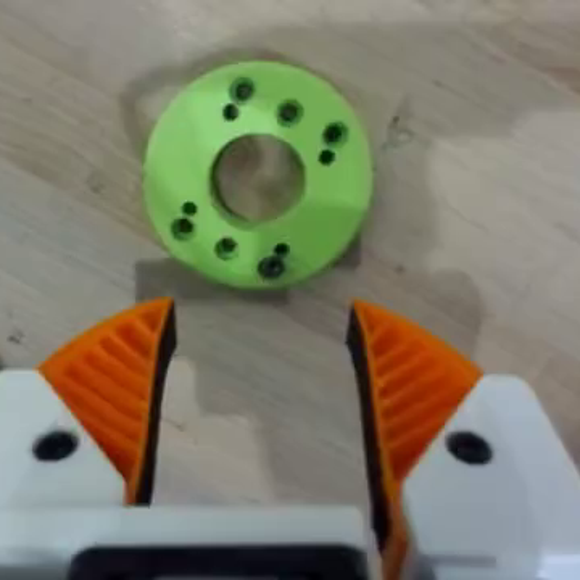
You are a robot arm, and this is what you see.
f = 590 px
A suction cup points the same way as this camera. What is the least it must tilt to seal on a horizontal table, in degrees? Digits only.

19

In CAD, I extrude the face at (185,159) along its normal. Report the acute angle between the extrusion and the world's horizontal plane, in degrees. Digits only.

87

